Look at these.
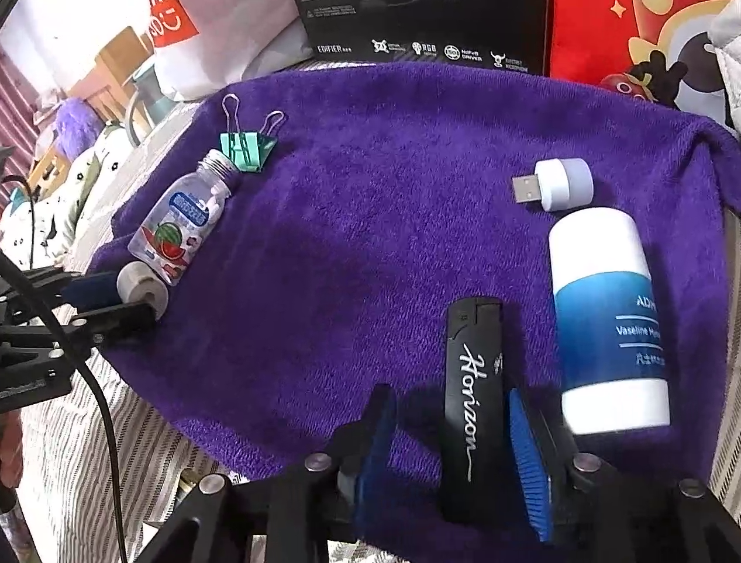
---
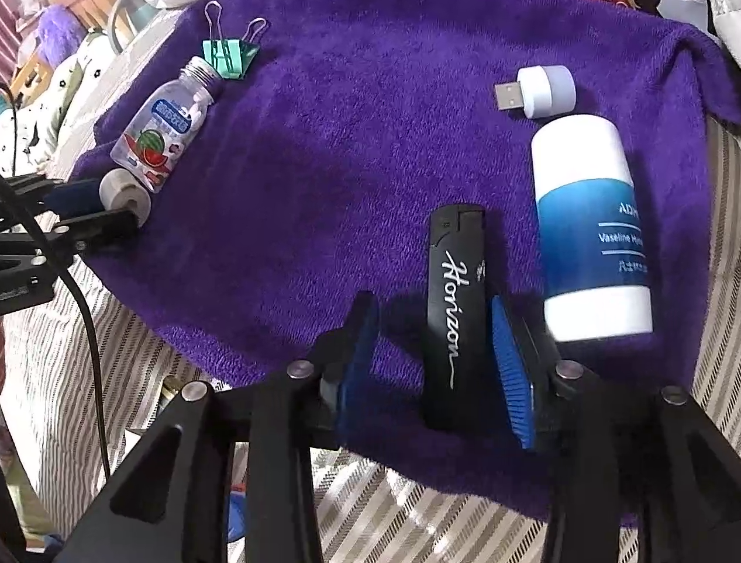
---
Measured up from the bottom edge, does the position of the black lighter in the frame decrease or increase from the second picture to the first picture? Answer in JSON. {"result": "decrease"}
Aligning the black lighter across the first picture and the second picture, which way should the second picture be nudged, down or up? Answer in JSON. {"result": "down"}
